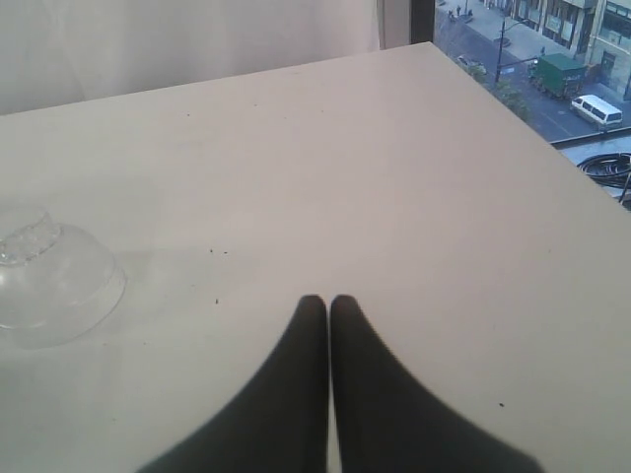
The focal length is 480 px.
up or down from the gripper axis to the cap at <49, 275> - Down
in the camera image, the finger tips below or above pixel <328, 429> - Above
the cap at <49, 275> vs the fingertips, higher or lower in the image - Higher
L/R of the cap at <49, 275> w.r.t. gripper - Left
